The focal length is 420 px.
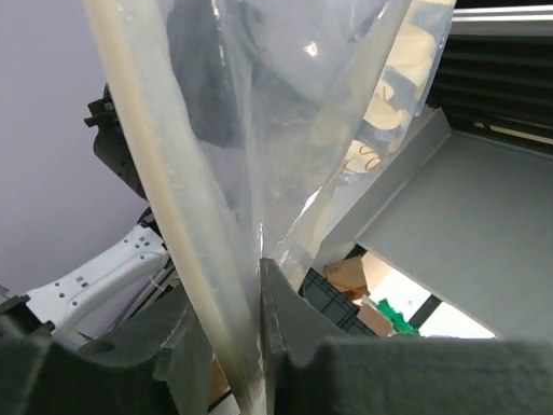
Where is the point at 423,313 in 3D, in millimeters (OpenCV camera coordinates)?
(1022, 739, 2985)

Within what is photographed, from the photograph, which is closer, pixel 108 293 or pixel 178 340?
pixel 178 340

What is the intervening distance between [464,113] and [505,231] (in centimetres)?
96.0

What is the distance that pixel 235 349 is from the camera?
9.8 centimetres

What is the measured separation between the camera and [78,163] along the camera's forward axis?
29.18 inches

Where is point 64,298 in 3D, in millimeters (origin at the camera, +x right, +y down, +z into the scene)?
(-257, 110, 496)

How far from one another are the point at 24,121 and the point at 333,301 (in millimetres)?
2680

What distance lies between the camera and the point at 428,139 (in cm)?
353.0

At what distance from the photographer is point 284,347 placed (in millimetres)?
72

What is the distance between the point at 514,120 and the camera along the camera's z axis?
9.364 ft

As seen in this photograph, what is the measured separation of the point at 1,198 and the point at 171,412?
782 millimetres

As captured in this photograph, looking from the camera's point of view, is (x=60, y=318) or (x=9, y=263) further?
(x=9, y=263)

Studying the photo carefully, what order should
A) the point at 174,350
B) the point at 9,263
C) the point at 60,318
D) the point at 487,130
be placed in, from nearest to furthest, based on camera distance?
the point at 174,350, the point at 60,318, the point at 9,263, the point at 487,130

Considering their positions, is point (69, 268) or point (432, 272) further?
point (432, 272)

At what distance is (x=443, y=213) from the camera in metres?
3.215

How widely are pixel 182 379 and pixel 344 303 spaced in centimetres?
307.5

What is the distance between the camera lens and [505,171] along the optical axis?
10.150ft

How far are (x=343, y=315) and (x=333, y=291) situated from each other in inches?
8.84

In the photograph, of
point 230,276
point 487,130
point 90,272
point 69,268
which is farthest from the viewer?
point 487,130

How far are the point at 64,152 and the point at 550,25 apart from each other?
1810 millimetres

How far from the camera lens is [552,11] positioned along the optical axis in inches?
65.02

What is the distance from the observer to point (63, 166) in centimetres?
73.0

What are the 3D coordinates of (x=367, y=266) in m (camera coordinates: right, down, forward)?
(0.733, 0.483, 3.473)
